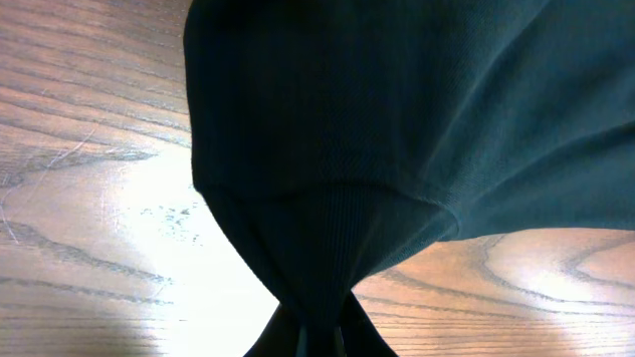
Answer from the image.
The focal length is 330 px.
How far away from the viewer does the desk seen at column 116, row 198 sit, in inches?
About 6.5in
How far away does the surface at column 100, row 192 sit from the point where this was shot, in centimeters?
About 16.3cm
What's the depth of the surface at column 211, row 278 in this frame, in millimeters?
About 190mm
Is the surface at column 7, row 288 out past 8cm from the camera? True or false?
True
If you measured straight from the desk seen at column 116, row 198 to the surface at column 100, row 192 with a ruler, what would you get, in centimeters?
About 0.7cm
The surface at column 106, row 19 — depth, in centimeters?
About 14.4cm
